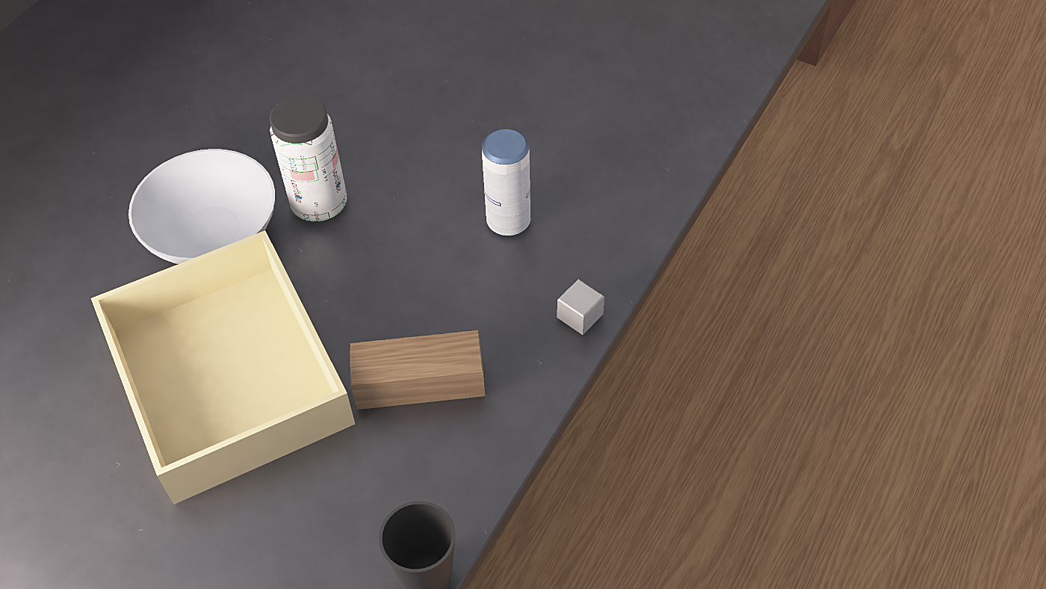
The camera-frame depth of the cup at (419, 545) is 1.2 m.
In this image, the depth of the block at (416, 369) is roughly 1.2 m.
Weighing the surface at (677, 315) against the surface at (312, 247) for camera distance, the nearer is the surface at (312, 247).
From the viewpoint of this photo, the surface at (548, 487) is 1.9 m away.
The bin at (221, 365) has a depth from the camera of 1.3 m.
